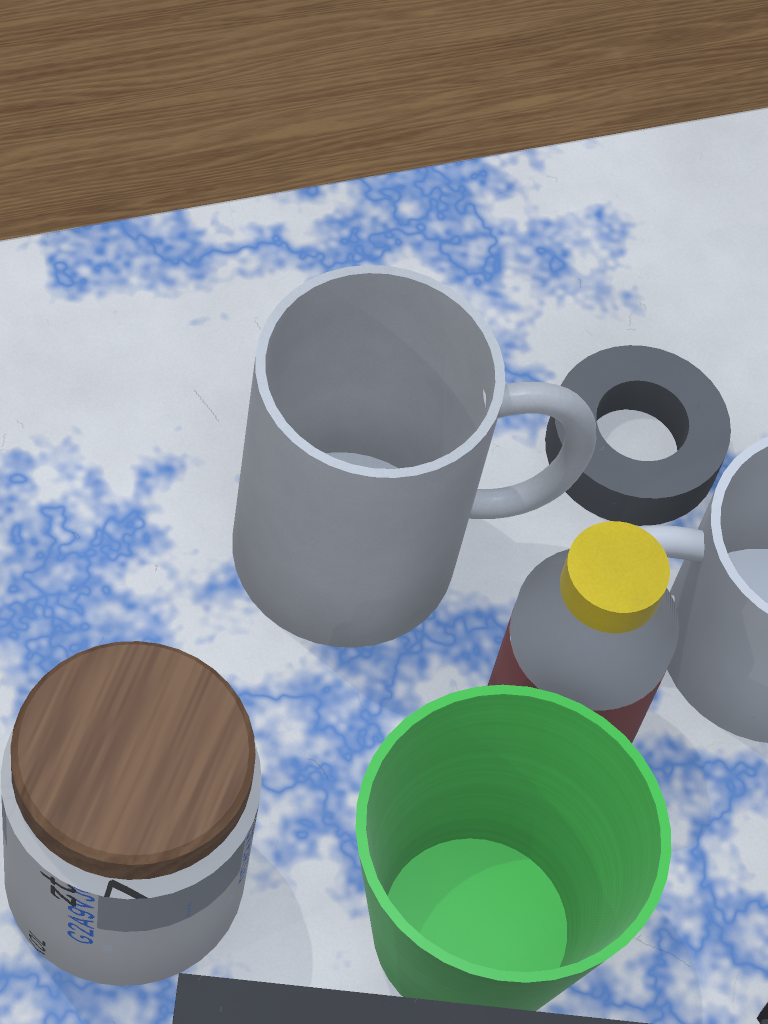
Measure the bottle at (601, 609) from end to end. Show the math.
Physical span: about 5.6 cm
Edges: (566, 697), (635, 525)
Span in the image = sqrt((635 - 566)^2 + (697 - 525)^2) = 185 px
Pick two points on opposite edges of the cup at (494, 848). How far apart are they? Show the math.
Physical span: about 8.9 cm
Edges: (358, 848), (670, 848)
Span in the image = 670 - 358 = 312 px
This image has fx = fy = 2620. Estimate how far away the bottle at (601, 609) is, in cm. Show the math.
Depth = focal length * physical span / span in the image = 2620 * 5.6 / 185 = 79.3 cm
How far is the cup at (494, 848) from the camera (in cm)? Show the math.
Depth = focal length * physical span / span in the image = 2620 * 8.9 / 312 = 74.7 cm
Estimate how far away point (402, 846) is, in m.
0.804
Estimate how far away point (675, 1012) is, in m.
0.807
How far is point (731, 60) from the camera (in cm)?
201.0
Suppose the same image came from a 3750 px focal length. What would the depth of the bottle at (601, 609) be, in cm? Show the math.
Depth = focal length * physical span / span in the image = 3750 * 5.6 / 185 = 113.5 cm
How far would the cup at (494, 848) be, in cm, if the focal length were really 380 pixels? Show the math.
Depth = focal length * physical span / span in the image = 380 * 8.9 / 312 = 10.8 cm
